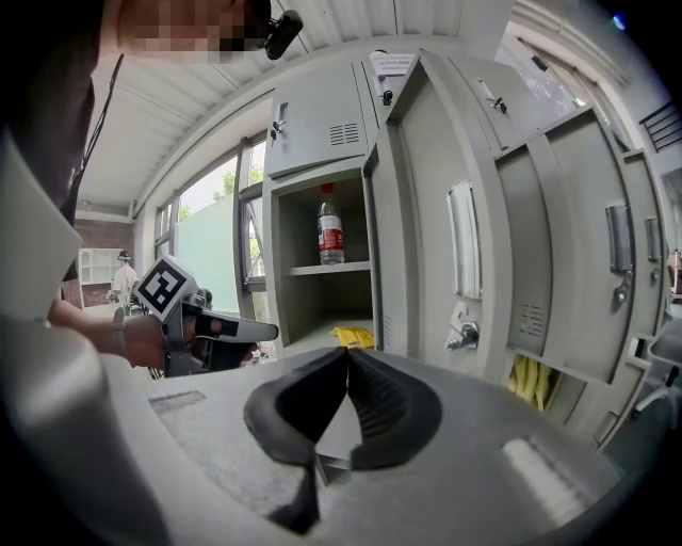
**Question:** The point at <310, 217> or the point at <274, 320>: which one is nearer the camera?
**Answer:** the point at <274, 320>

**Question:** Give me the range from the camera to the point at <244, 196>.
**Answer:** 1254 millimeters

**Question:** In the actual world, the point at <370, 222> is how far from the point at <415, 400>?
**Answer:** 309 millimeters

**Question:** What's the straight distance from the point at <240, 224> over to the point at <274, 320>?
**Answer:** 1264 millimeters

